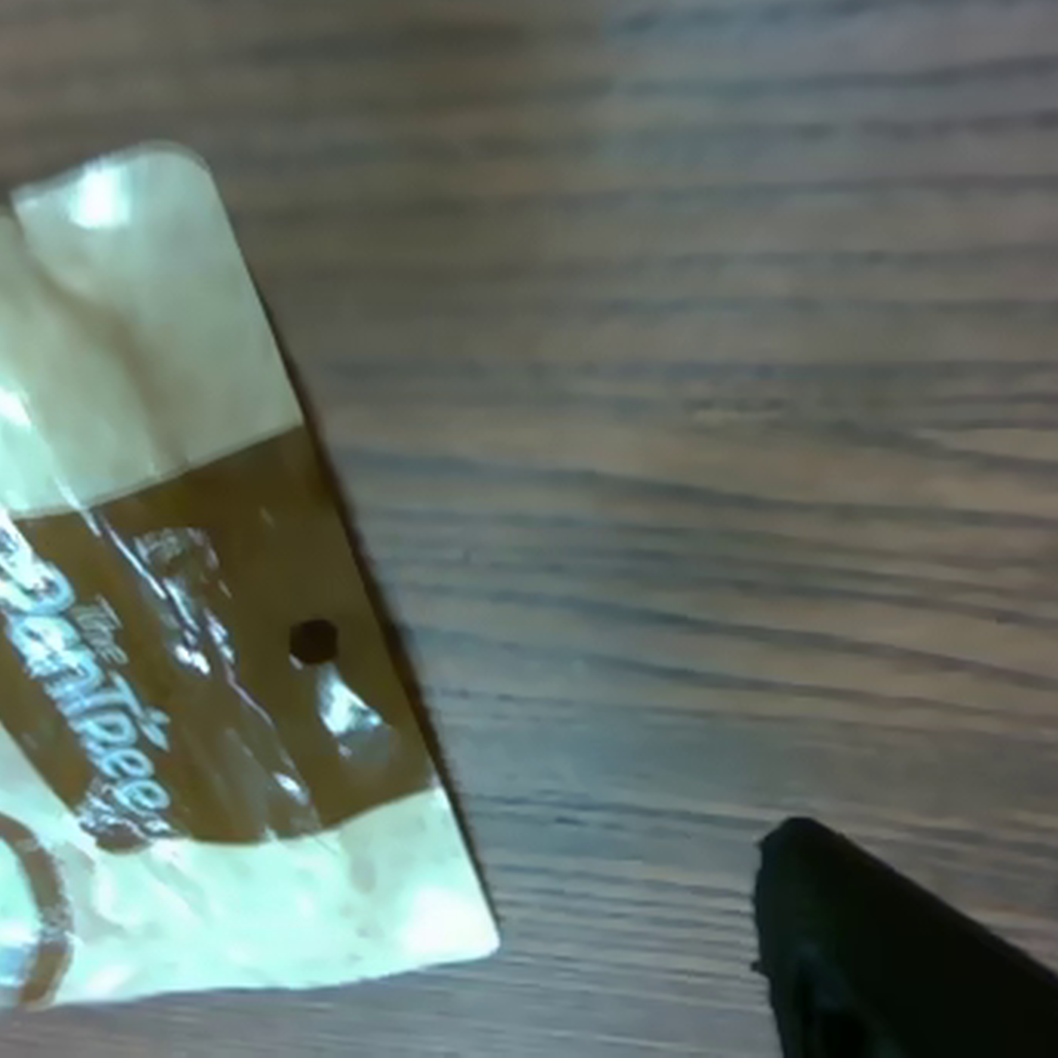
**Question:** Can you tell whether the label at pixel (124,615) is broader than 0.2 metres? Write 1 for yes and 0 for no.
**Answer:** 0

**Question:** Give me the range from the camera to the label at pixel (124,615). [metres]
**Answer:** Approximately 0.157 metres.

